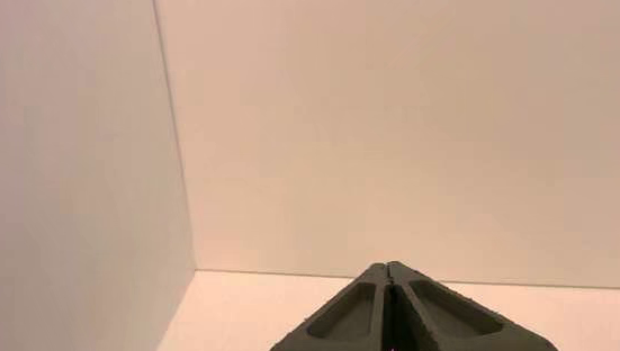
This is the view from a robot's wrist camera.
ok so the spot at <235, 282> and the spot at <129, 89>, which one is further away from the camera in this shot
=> The spot at <235, 282>.
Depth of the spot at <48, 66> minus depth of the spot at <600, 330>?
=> -5.5 inches.
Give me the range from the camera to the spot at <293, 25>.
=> 21.8 inches.
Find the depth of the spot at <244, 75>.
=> 23.1 inches.
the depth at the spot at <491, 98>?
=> 21.5 inches.
